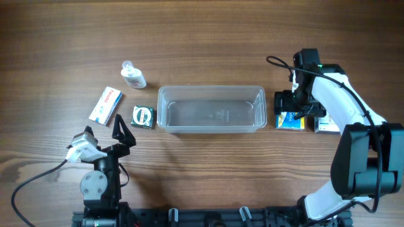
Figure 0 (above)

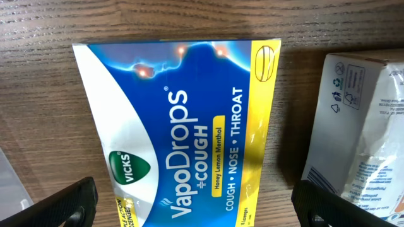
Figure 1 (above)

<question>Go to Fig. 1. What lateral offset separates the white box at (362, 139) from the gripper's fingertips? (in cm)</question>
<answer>right 7.4</answer>
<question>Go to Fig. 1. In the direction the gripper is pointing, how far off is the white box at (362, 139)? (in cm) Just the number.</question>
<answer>0.8</answer>
